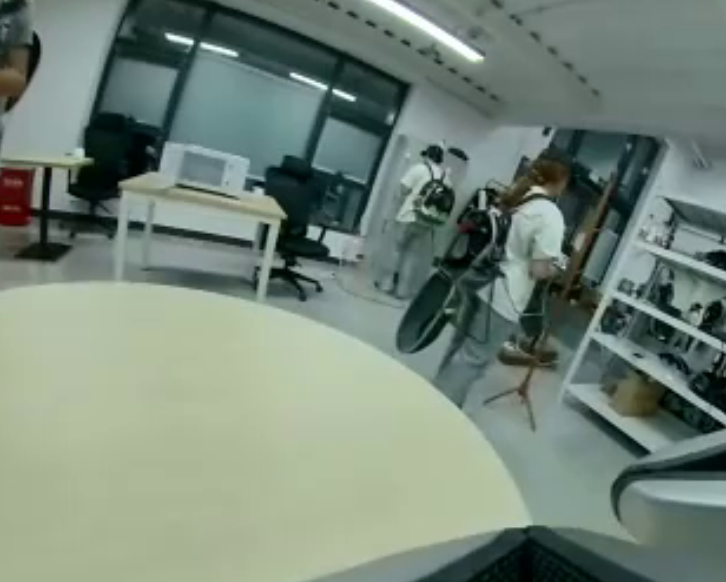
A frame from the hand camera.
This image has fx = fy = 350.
I need to know which of the point at (595, 69) and the point at (654, 241) is farther from the camera.
The point at (595, 69).
What depth would a depth sensor at the camera report for the point at (526, 182)? Give it in m.
1.60 meters.
Give the depth of the point at (253, 166) relative to the camera. Give it in m.
4.66 meters.
